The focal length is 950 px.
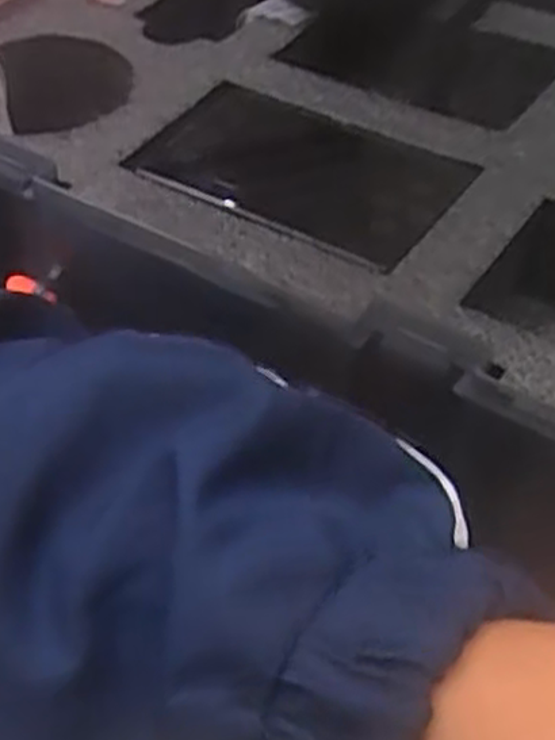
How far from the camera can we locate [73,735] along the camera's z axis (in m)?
0.184

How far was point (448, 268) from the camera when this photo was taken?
0.878 ft

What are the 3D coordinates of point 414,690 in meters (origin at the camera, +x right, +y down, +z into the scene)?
(0.023, 0.053, 0.153)

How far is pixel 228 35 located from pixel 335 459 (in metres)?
0.210

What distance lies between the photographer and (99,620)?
0.184m

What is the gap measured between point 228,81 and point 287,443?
0.592 feet

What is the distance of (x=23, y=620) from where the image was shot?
184mm

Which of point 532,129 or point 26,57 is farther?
point 26,57

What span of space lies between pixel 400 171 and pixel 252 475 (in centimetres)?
14.0

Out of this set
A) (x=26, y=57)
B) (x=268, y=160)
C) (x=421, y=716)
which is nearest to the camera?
(x=421, y=716)

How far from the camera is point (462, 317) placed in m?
0.252

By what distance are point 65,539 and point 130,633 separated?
2.3 cm

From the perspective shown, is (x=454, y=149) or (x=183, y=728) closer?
(x=183, y=728)

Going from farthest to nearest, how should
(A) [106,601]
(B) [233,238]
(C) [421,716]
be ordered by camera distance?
(B) [233,238]
(A) [106,601]
(C) [421,716]

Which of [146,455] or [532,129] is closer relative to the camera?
[146,455]

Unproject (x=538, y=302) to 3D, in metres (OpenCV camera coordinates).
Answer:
(0.078, -0.019, 0.307)

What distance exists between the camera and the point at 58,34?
359mm

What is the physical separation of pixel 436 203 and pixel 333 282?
4.7 centimetres

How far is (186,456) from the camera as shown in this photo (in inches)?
7.29

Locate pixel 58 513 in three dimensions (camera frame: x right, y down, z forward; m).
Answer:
(-0.045, 0.029, 0.188)

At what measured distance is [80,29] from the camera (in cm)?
35.5

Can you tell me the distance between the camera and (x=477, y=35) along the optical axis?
362 millimetres

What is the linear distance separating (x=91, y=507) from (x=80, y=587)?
16 mm
